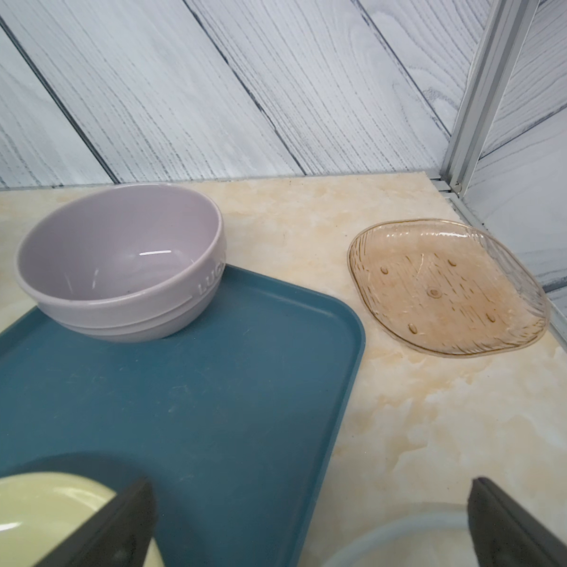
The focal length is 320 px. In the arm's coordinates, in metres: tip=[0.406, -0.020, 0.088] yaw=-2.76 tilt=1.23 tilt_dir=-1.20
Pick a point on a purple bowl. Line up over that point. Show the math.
Purple bowl: pixel (120, 261)
Spot straight below the gripper: (309, 527)
Error right in the picture ≈ -0.150 m
Error up in the picture ≈ 0.159 m
Picture right, in the arm's axes = (cos(yaw), sin(yaw)) = (cos(-2.76), sin(-2.76)) = (-0.928, -0.372)
Picture up, in the arm's axes = (-sin(yaw), cos(yaw)) = (0.372, -0.928)
Move = error right * picture right + error up * picture up = -0.150 * (-0.928, -0.372) + 0.159 * (0.372, -0.928) = (0.198, -0.092) m
Goal = tip + move = (0.406, -0.020) + (0.198, -0.092) = (0.604, -0.112) m
Length of the move = sqrt(0.198^2 + (-0.092)^2) = 0.218 m
Lined up already (within 0.02 m)? 0.218 >= 0.02, so no
